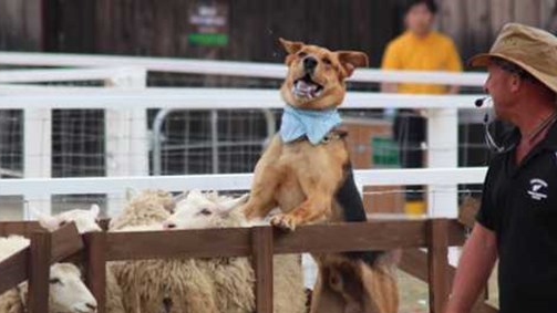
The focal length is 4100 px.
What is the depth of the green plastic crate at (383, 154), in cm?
3690.6
